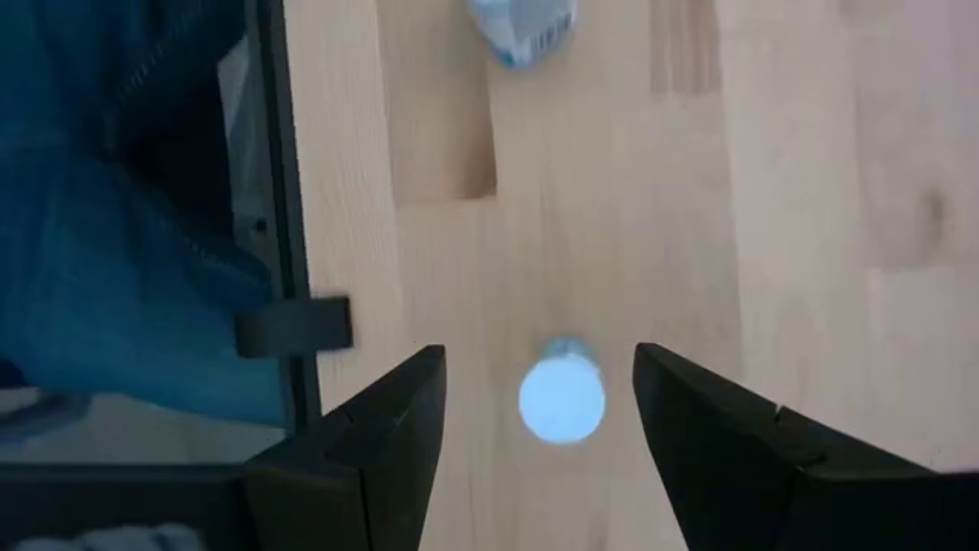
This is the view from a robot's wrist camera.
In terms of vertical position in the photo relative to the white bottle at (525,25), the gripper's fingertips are further down.
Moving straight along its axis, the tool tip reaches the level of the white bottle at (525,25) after 10.2 centimetres.
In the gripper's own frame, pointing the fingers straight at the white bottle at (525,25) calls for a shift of 0.1 centimetres to the right and 7.8 centimetres up.
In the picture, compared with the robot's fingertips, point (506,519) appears lower.
